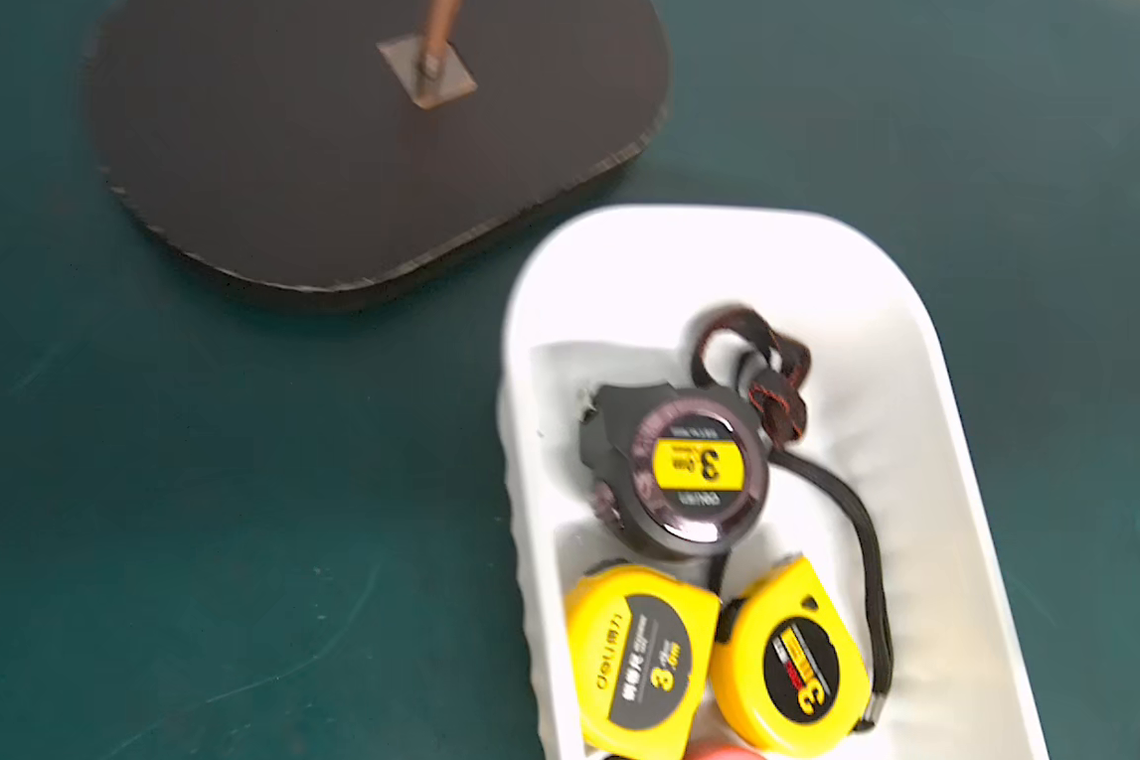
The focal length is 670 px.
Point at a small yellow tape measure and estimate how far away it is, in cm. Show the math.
Location: (790, 681)
Endpoints: (720, 706), (848, 632)
Size in the image = √((848 − 720)² + (706 − 632)²) = 148 px
Real size ≈ 5.6 cm
Depth = focal length × real size / size in the image = 670 × 5.6 / 148 = 25.4 cm
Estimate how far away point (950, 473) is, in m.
0.239
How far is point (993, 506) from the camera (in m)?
0.325
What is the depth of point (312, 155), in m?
0.216
